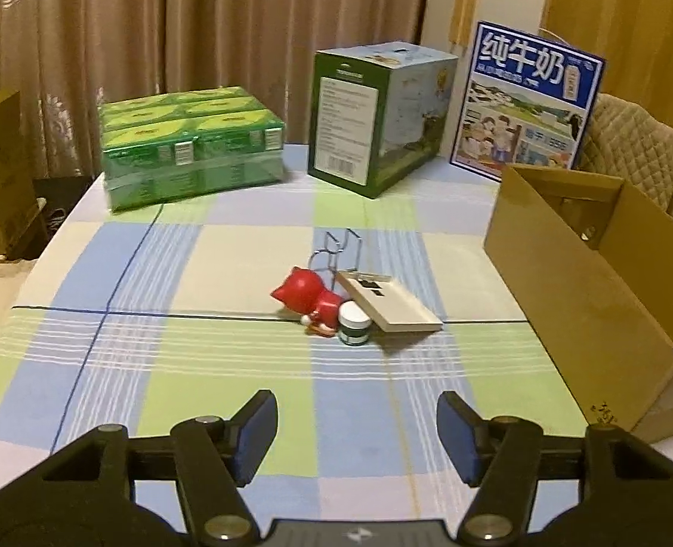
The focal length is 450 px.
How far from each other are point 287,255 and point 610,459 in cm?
47.6

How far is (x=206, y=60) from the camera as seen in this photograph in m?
1.38

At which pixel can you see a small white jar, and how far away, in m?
(354, 323), 0.408 m

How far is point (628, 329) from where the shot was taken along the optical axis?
30.5 cm

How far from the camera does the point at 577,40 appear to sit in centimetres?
68.3

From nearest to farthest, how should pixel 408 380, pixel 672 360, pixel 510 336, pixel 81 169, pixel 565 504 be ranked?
pixel 672 360, pixel 565 504, pixel 408 380, pixel 510 336, pixel 81 169

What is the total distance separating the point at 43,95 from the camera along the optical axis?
1334mm

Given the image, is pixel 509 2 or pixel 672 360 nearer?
pixel 672 360

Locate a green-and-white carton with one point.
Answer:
(380,107)

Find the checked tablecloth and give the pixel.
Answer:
(161, 365)

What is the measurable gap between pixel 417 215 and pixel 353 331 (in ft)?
0.91

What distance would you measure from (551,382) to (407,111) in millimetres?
438

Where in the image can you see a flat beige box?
(392,302)

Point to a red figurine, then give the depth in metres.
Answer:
[311,292], 0.427 metres

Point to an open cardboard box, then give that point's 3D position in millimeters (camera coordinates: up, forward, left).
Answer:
(579, 280), at (-5, 372, -225)

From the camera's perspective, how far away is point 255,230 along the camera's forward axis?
562mm

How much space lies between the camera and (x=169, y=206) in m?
0.59

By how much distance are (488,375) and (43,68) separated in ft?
5.74

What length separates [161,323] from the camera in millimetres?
422

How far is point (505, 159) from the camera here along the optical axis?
0.73 meters

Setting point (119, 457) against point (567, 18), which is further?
point (567, 18)

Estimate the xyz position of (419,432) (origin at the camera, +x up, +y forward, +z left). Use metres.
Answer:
(-0.131, 0.348, -0.068)

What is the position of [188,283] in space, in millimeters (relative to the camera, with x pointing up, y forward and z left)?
(-10, 472, 162)
